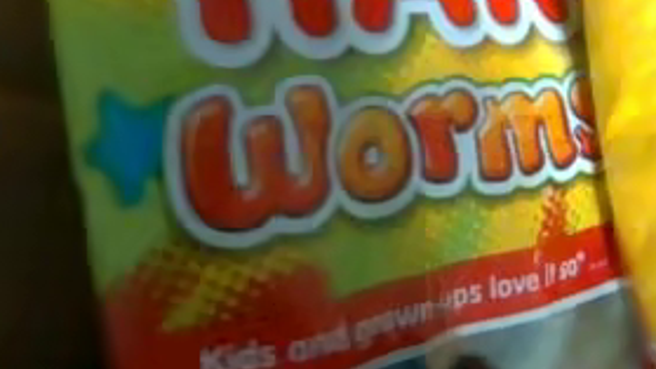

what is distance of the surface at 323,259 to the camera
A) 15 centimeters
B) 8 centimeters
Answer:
B
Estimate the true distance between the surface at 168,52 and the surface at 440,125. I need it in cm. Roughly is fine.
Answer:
3 centimeters
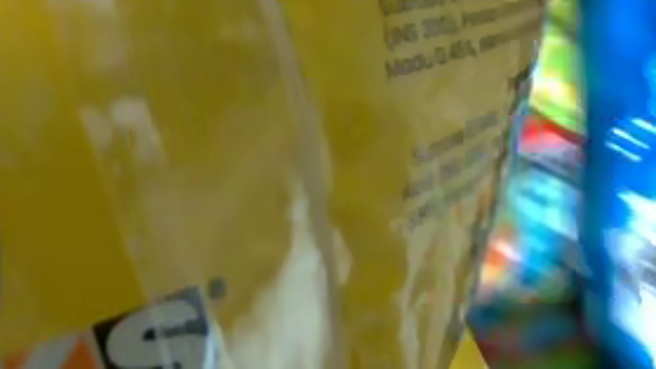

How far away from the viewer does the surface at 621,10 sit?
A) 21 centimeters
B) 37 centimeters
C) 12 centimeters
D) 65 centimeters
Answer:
A
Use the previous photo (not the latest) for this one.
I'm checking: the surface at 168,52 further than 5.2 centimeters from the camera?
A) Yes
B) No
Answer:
A
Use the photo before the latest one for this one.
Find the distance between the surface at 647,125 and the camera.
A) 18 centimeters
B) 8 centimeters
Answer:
B
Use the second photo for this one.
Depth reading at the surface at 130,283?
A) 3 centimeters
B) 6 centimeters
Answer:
B
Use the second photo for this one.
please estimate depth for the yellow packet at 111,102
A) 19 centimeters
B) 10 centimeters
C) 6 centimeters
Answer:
C
